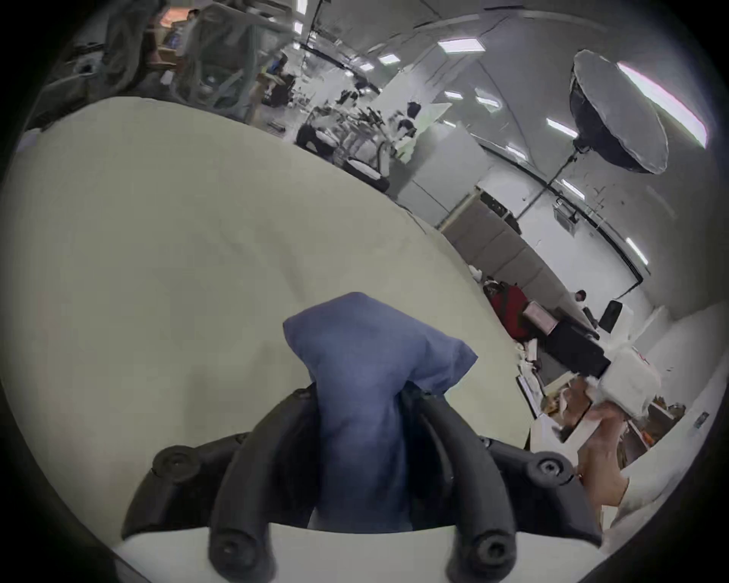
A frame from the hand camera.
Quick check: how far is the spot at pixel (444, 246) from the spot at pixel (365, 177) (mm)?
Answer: I get 2148 millimeters.
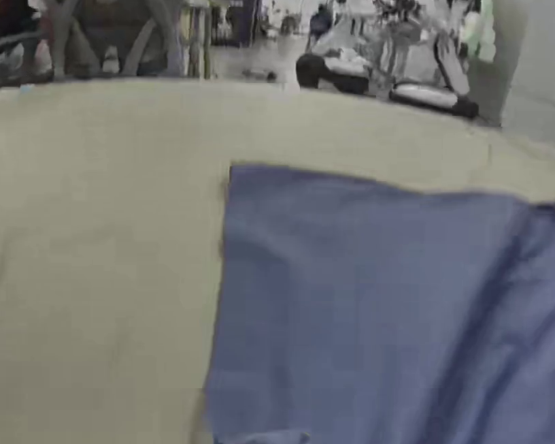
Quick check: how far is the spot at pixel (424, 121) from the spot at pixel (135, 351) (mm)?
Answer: I get 879 millimeters.
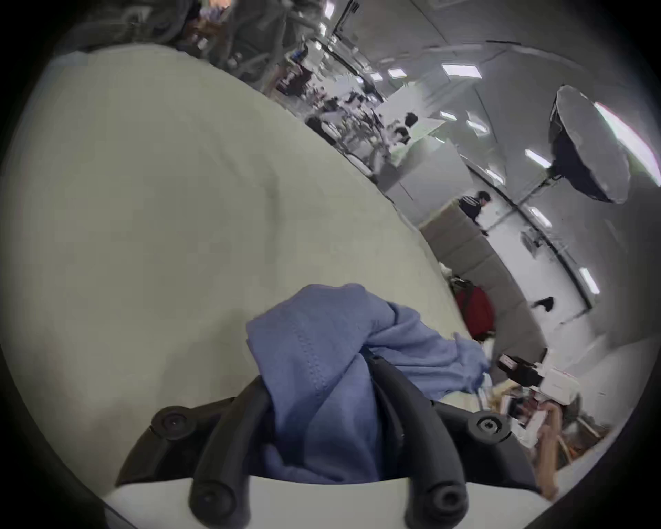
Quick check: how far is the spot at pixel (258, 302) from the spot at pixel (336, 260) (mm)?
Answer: I get 125 millimeters.
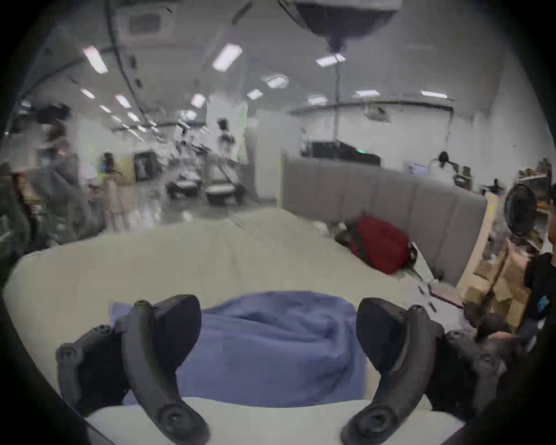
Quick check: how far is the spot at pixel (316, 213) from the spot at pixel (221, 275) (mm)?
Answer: I get 636 millimeters.
